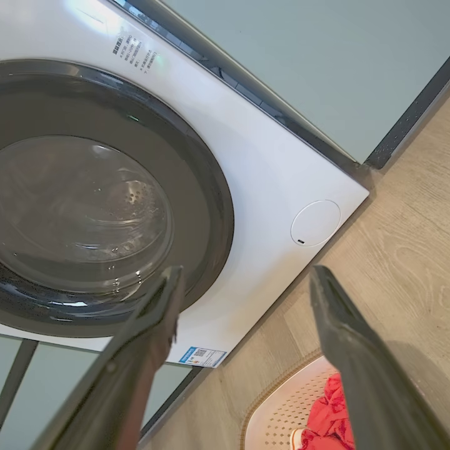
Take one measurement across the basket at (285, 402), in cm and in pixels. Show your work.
Actual size ≈ 7.6 cm
Edge pixels: (270, 393), (307, 416)
Apparent size = √((307 - 270)² + (416 - 393)²) = 44 px
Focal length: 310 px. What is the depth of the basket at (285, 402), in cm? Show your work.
Depth = focal length · actual size / apparent size = 310 · 7.6 / 44 = 53.5 cm
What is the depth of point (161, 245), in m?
0.570
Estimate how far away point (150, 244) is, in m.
0.575
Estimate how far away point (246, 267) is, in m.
0.649
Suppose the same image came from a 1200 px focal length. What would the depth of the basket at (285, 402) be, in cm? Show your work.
Depth = focal length · actual size / apparent size = 1200 · 7.6 / 44 = 207.3 cm
